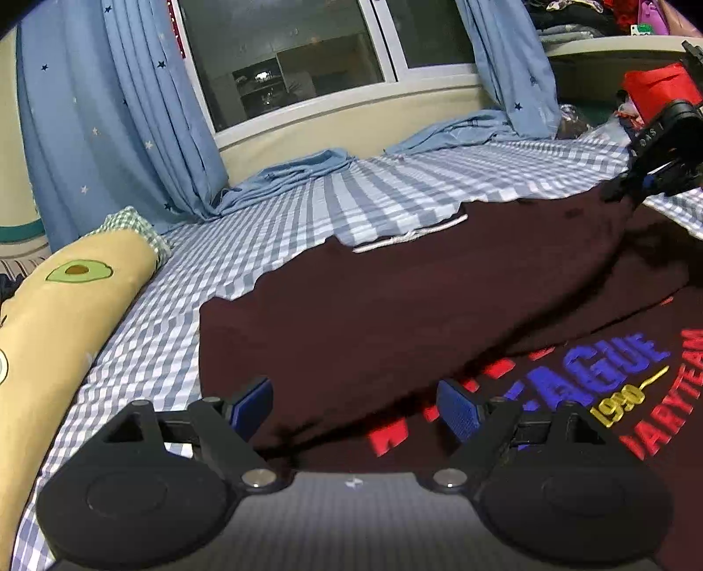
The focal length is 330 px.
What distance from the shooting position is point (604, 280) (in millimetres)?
217

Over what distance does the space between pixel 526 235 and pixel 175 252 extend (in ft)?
2.759

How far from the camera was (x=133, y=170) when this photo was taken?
935 millimetres

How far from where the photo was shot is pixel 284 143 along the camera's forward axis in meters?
1.117

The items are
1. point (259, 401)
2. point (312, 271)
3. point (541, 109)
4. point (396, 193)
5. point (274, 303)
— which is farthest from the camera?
point (541, 109)

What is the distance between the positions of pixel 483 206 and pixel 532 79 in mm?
907

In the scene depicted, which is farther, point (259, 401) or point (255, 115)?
point (255, 115)

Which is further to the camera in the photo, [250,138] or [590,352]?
[250,138]

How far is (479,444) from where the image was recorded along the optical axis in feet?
0.235

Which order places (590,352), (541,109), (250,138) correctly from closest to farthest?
(590,352) → (541,109) → (250,138)

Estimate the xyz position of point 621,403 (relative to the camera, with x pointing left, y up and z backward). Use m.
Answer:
(-0.149, -0.055, -0.132)

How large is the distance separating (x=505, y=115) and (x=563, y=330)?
3.694 feet

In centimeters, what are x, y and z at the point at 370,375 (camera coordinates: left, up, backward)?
(-0.9, -4.4, -19.9)

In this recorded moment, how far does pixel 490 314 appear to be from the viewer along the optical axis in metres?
0.219

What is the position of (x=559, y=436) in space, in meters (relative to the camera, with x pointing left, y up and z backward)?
(-0.058, -0.037, -0.074)

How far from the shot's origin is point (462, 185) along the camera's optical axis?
576 mm

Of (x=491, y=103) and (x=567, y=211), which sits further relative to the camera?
(x=491, y=103)

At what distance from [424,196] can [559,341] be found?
0.435 meters

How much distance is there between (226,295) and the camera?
426 millimetres

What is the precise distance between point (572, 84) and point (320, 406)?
166.6cm

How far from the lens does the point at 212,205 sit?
3.354ft

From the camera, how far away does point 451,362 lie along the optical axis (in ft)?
0.637

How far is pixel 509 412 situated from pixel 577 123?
1230mm
